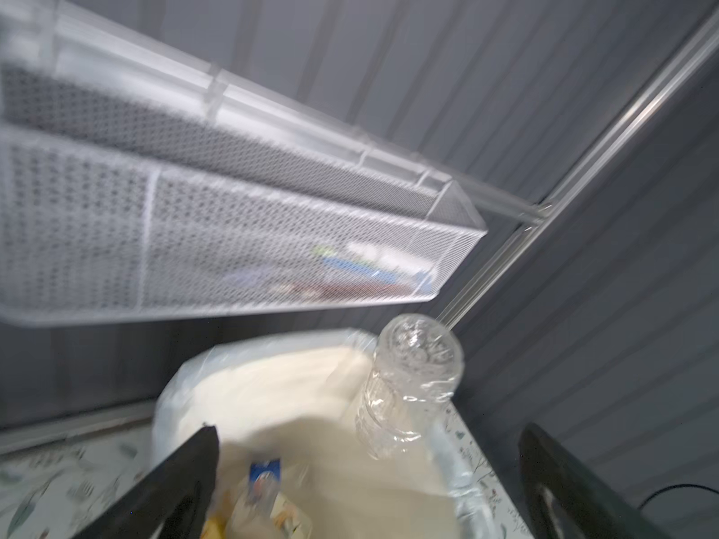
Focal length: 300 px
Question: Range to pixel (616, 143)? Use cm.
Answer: 55.6 centimetres.

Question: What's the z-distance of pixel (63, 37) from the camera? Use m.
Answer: 0.174 metres.

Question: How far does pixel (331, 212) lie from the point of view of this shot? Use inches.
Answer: 8.2 inches.

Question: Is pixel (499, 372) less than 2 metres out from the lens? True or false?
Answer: True.

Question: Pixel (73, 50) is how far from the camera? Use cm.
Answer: 17.9 centimetres.

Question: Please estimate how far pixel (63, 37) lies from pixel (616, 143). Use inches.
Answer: 30.0 inches.

